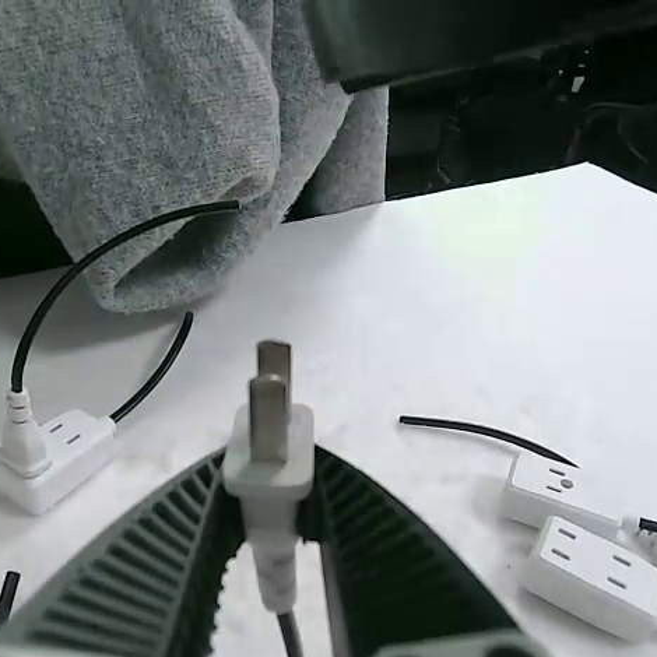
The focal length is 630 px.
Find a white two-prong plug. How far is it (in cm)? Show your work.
Location: (267, 445)
Endpoints: (222, 474), (311, 479)
Size in the image = √((311 - 222)² + (479 - 474)²) = 89 px
Physical size ≈ 1.6 cm
Depth = focal length × physical size / size in the image = 630 × 1.6 / 89 = 11.3 cm
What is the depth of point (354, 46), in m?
0.09
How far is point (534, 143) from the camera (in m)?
1.70
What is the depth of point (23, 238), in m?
0.46
